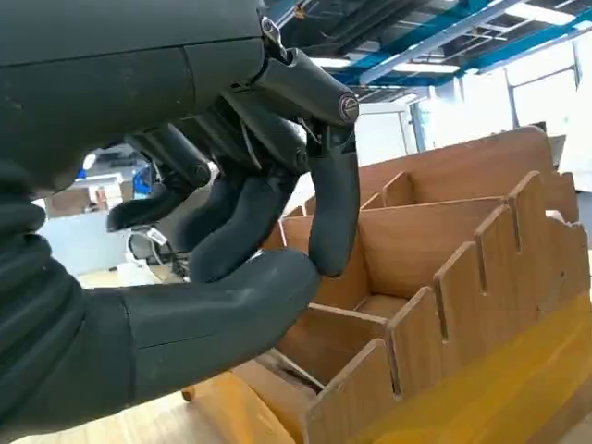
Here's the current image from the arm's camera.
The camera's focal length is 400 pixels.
<question>Find the distance between the surface at (503, 376) and the box at (478, 278). (Unit: inches)</question>
<answer>1.6 inches</answer>
<question>Guess how far the box at (478, 278) is from the lens. (Unit: inches)</question>
<answer>5.5 inches</answer>
<question>Quick check: how far is the surface at (433, 383) from the surface at (451, 380), in inches?</question>
<answer>0.4 inches</answer>
<question>Tell me the distance from the viewpoint to the surface at (362, 250). (Unit: inches)</question>
<answer>9.4 inches</answer>
